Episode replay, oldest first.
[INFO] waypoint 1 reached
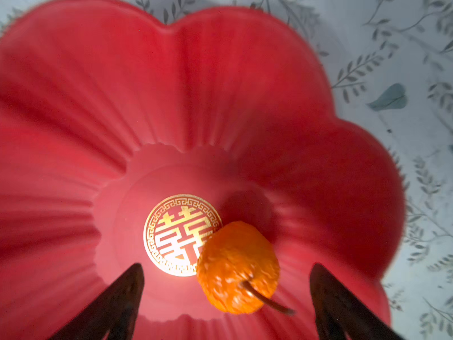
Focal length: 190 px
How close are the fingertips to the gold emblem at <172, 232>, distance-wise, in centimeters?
The gold emblem at <172, 232> is 6.3 cm away.
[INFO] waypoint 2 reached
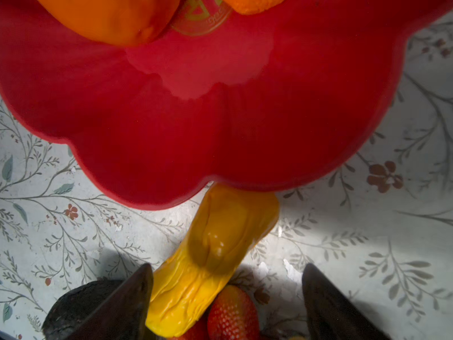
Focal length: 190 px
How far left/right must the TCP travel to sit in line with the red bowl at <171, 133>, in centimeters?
About 3.6 cm left.
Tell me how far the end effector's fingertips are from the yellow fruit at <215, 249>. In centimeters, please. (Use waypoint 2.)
Close to 1.2 cm.
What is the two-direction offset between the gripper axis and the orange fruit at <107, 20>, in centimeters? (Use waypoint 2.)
The move is 5.9 cm left and 10.6 cm up.
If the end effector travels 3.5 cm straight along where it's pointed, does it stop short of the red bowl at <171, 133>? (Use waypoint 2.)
Yes.
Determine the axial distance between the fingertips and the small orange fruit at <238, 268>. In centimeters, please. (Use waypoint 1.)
Looks like 1.0 cm.
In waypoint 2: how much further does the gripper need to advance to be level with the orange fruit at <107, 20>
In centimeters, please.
The orange fruit at <107, 20>: 5.7 cm.
